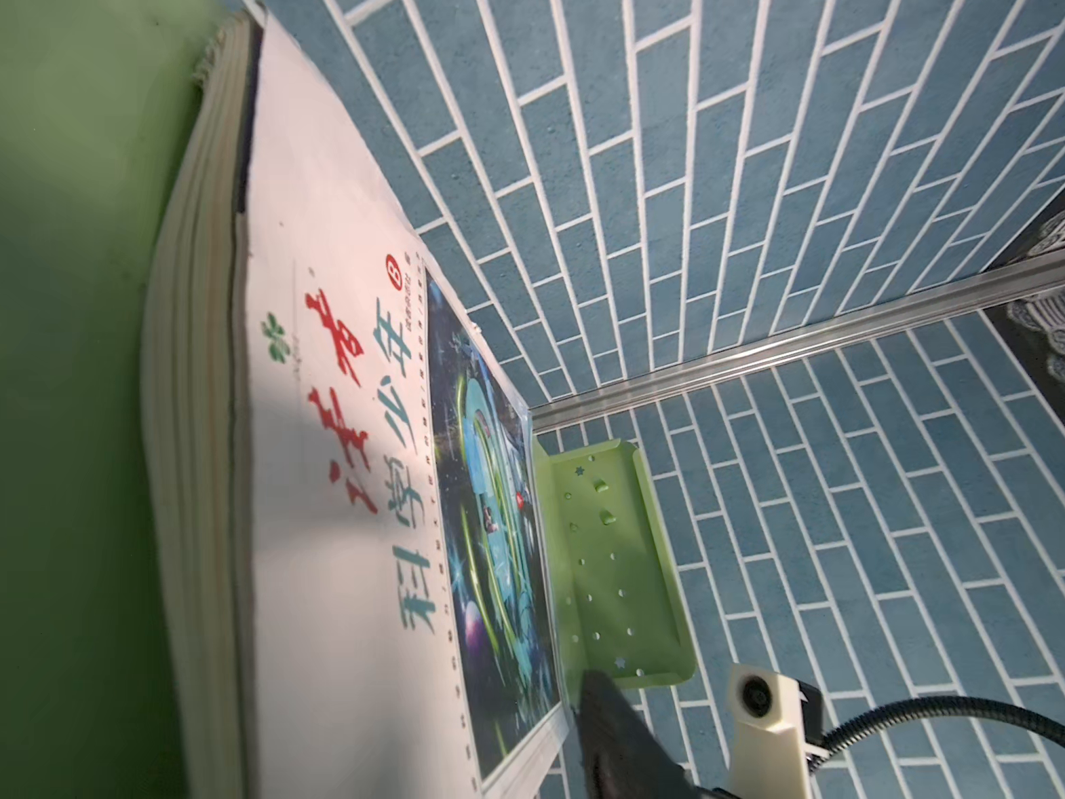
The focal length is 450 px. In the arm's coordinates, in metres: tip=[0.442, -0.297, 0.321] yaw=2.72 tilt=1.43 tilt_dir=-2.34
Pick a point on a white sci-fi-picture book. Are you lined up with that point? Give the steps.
White sci-fi-picture book: at (341, 407)
Where the gripper would land, going straight down: (416, 701)
Offset right in the picture ≈ -0.042 m
Offset up in the picture ≈ 0.043 m
Picture right, in the arm's axes = (cos(yaw), sin(yaw)) = (cos(2.72), sin(2.72)) = (-0.912, 0.409)
Picture up, in the arm's axes = (-sin(yaw), cos(yaw)) = (-0.409, -0.912)
Move = offset right · picture right + offset up · picture up = -0.042 · (-0.912, 0.409) + 0.043 · (-0.409, -0.912) = (0.021, -0.056) m
Goal = tip + move = (0.442, -0.297) + (0.021, -0.056) = (0.463, -0.353) m
Length of the move = √(0.021² + (-0.056)²) = 0.060 m
Lined up (within 0.02 m)? 0.060 ≥ 0.02, so no
